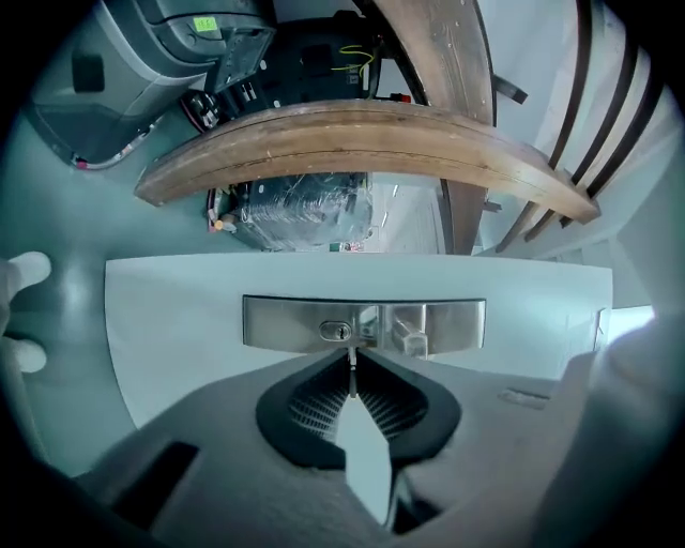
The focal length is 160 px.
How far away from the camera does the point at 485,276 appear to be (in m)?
0.180

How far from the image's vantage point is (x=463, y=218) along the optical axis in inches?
32.36

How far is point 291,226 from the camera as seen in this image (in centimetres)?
95.5

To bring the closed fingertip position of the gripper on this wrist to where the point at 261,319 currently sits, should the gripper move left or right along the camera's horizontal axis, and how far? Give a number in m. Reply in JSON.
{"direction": "left", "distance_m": 0.112}

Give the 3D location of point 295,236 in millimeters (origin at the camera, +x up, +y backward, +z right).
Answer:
(251, -1076, -334)

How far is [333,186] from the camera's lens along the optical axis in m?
0.768

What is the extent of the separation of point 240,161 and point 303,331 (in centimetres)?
48.7

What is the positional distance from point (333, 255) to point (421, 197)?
7.281 feet

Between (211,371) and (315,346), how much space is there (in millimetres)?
186

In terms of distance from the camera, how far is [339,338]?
179mm

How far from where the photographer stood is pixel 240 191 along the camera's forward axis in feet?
2.870

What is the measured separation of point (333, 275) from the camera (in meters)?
0.191

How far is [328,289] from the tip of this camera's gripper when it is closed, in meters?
0.089

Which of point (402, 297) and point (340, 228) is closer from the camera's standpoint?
point (402, 297)

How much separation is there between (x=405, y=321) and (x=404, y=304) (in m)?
0.020

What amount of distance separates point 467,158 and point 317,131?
1.220 feet

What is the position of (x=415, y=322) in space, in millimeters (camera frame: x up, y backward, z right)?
(-59, -176, 84)

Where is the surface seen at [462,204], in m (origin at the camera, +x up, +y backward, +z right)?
(0.358, -0.709, 0.630)

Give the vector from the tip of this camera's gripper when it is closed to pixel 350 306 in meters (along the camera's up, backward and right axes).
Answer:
(0.014, -0.073, -0.001)

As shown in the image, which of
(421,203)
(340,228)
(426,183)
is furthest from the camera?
(421,203)

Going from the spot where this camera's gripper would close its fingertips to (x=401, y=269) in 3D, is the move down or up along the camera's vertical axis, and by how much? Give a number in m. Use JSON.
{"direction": "up", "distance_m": 0.057}

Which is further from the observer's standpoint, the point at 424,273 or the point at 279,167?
the point at 279,167

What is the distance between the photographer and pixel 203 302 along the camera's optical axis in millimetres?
199

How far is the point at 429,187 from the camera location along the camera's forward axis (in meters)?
1.745

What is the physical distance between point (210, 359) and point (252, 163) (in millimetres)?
481

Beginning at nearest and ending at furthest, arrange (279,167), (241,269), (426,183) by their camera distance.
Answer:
(241,269), (279,167), (426,183)

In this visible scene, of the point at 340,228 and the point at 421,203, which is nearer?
the point at 340,228
